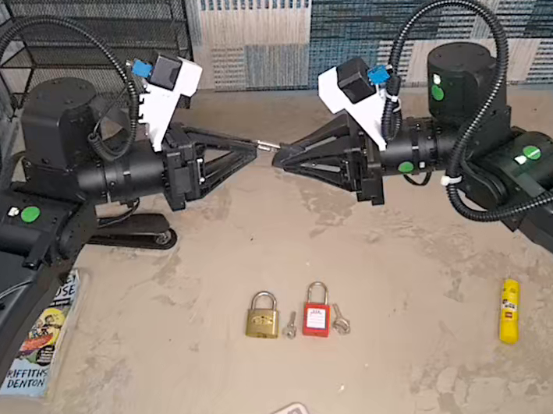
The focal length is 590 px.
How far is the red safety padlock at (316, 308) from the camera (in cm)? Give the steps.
Edge pixels: (316, 279), (316, 337)
Physical size ≈ 9.3 cm
Size in pixels = 337 - 279 = 58 px
Depth = focal length × physical size / size in pixels = 590 × 9.3 / 58 = 94.6 cm
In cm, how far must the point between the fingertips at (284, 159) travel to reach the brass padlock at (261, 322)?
36.9
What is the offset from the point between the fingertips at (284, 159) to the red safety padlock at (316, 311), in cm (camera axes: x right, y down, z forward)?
5.6, 23.6, 27.1
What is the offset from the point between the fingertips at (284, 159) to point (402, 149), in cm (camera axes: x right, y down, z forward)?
11.6, -1.1, -4.6
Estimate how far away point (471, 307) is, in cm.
93.7
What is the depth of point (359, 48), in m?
1.202
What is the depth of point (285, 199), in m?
1.071
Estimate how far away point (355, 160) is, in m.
0.590
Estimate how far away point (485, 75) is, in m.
0.522
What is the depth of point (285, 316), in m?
0.922
